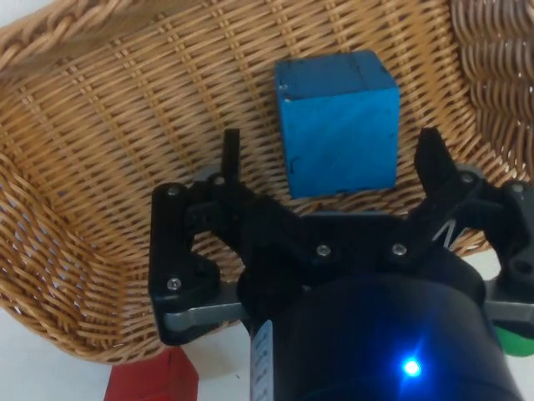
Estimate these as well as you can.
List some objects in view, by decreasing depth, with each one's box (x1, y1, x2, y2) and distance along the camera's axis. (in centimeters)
red block: [104, 348, 199, 401], 35.9 cm
wicker basket: [0, 0, 534, 363], 26.6 cm
blue cube: [275, 51, 400, 198], 21.7 cm

